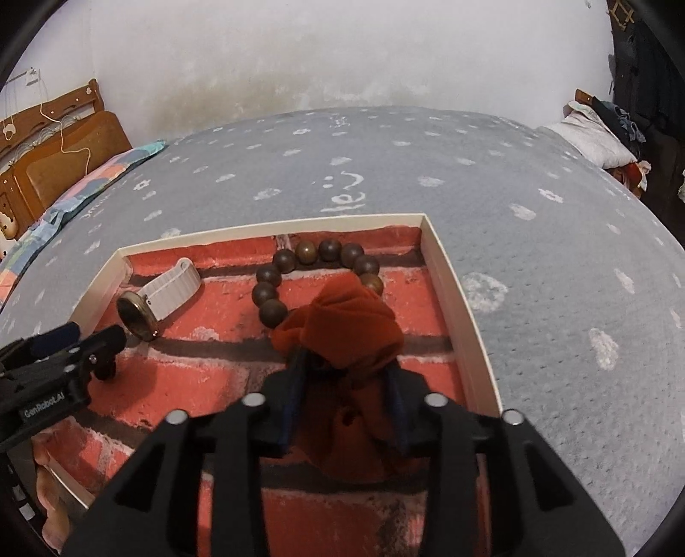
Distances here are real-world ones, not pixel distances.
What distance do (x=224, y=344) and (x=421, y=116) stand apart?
2.988 feet

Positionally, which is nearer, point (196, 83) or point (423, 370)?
point (423, 370)

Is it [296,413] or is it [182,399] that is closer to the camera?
[296,413]

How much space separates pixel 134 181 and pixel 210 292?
709 mm

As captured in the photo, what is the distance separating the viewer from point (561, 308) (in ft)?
0.52

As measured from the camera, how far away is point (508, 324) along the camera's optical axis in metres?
0.16

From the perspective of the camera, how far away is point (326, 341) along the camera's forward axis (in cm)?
9.3

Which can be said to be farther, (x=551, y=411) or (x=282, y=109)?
(x=282, y=109)

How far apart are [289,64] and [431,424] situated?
1280mm

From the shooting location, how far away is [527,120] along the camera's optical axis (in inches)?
36.35

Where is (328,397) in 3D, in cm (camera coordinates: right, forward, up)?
(-0.6, 9.5, -4.5)

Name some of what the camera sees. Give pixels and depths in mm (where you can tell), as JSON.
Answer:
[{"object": "wooden headboard", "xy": [55, 158]}, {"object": "watch", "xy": [158, 296], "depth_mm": 157}, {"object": "rust-orange scrunchie", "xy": [343, 321], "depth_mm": 93}, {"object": "bracelet", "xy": [316, 265]}]

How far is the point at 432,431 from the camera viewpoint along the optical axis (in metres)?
0.06

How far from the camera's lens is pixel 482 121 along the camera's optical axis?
2.526ft

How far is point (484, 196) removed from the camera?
0.971 ft

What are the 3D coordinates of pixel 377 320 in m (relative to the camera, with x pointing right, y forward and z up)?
(0.012, 0.092, -0.014)

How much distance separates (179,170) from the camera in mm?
533

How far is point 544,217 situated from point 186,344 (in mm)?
405
